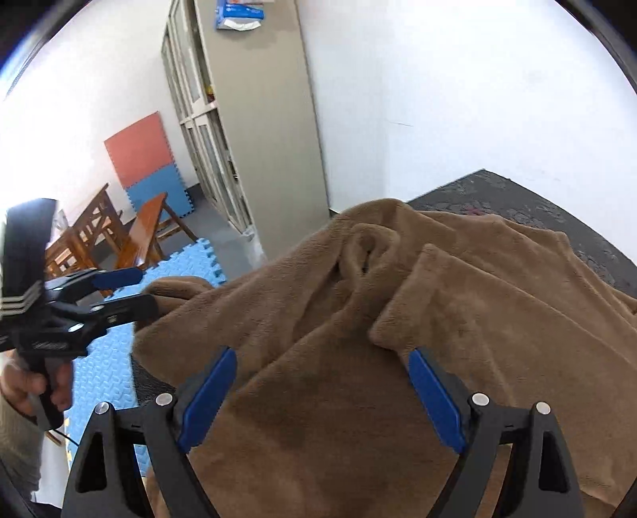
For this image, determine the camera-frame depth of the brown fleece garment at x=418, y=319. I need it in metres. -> 0.165 metres
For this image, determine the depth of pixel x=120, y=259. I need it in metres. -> 0.742 metres
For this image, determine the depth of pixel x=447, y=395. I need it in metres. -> 0.069 metres
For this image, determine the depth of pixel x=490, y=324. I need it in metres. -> 0.161 metres
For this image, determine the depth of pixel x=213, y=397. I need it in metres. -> 0.078 metres
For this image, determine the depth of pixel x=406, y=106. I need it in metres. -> 0.573 metres
